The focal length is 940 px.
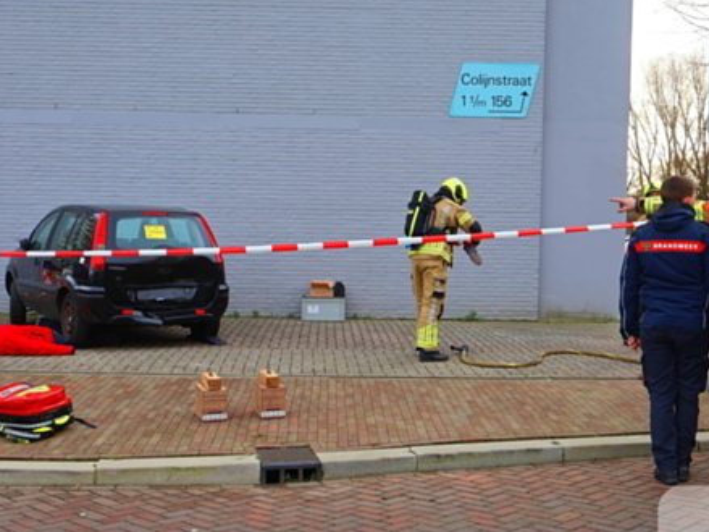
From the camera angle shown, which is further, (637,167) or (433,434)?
(637,167)

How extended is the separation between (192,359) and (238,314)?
4350 millimetres

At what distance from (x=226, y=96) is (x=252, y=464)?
29.2 feet

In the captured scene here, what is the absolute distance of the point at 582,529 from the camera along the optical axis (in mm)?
5041

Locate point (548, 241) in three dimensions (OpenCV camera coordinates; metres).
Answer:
(2.96, -0.37, 14.36)

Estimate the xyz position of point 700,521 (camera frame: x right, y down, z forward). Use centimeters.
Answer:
(192, 142, 520)

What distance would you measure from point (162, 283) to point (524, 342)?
4548mm

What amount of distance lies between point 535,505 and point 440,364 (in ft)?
13.7

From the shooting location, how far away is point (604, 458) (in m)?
6.69

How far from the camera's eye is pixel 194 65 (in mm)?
13953

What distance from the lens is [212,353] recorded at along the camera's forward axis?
1023cm

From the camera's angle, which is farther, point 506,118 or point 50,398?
point 506,118

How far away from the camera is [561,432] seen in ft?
22.8

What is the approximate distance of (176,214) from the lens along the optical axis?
10780 millimetres

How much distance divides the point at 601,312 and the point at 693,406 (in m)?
8.62

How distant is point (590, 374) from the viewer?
9.33 meters

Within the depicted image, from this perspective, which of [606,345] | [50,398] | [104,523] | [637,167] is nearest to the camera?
[104,523]

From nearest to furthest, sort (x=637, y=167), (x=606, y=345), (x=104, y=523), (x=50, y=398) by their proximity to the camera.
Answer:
1. (x=104, y=523)
2. (x=50, y=398)
3. (x=606, y=345)
4. (x=637, y=167)

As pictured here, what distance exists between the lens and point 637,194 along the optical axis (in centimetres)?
897

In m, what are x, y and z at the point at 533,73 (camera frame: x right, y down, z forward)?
(2.68, -2.87, 14.08)

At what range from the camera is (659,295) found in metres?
6.01

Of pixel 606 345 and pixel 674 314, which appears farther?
pixel 606 345

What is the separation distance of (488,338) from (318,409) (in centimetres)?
489
